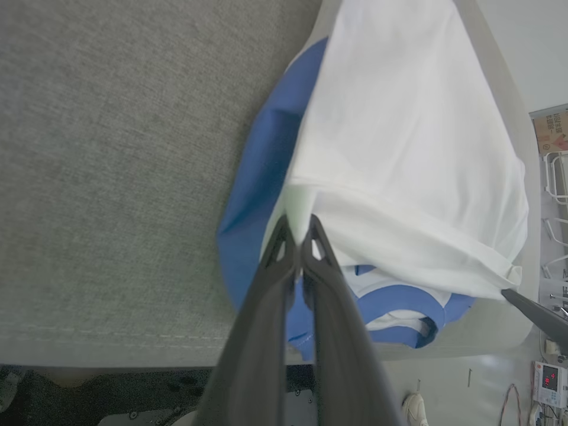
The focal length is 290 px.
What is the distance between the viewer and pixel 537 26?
0.97 meters

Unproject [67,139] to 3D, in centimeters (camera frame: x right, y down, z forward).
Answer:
(-7.5, -2.5, 9.9)

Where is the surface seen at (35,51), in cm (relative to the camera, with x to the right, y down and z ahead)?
(-8.4, -5.4, 9.3)

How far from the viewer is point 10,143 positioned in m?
0.09

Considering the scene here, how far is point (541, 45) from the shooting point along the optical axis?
40.95 inches

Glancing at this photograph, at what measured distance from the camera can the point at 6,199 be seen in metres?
0.09

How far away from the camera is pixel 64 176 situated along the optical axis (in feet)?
0.33

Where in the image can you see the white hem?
[412, 147]

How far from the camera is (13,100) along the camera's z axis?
9.0cm

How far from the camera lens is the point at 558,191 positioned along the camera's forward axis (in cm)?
253.0

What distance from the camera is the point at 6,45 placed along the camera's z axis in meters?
0.09
